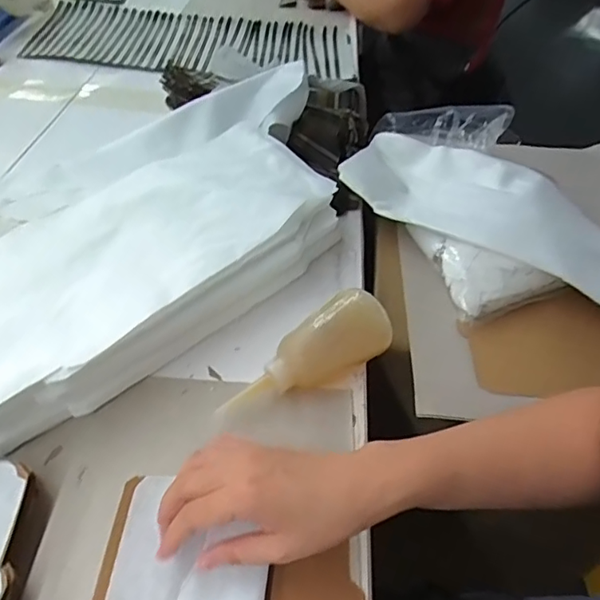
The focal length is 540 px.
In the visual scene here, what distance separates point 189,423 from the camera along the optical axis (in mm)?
472

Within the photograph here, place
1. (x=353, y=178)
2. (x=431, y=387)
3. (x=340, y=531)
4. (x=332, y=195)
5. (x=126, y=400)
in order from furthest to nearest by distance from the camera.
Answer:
(x=353, y=178) → (x=332, y=195) → (x=431, y=387) → (x=126, y=400) → (x=340, y=531)

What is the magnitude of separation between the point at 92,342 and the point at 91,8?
0.909m

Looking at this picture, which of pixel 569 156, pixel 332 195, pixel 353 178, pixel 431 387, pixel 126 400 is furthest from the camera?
pixel 569 156

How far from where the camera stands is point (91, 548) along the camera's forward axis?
0.397 meters

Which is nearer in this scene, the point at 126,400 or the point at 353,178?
the point at 126,400

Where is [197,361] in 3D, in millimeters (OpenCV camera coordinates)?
(-97, 57, 512)

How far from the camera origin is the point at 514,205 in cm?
63.9

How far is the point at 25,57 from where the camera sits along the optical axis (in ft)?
3.028

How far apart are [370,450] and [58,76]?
0.877 metres

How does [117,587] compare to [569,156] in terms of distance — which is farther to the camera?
[569,156]

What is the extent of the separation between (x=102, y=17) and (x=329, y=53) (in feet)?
1.460

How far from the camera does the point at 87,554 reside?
0.392 metres

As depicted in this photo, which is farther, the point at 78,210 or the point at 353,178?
the point at 353,178

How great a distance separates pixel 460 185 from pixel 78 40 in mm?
743

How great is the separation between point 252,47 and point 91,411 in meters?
0.825

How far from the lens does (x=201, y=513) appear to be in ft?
1.133

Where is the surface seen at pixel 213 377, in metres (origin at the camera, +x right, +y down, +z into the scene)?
(-0.080, 0.072, 0.504)

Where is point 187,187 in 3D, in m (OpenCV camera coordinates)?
(-0.117, -0.117, 0.566)

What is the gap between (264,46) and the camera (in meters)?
1.037

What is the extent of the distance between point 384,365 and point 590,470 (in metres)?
0.225

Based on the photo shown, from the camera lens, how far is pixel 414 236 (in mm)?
657

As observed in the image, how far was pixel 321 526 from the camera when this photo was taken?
1.122 feet
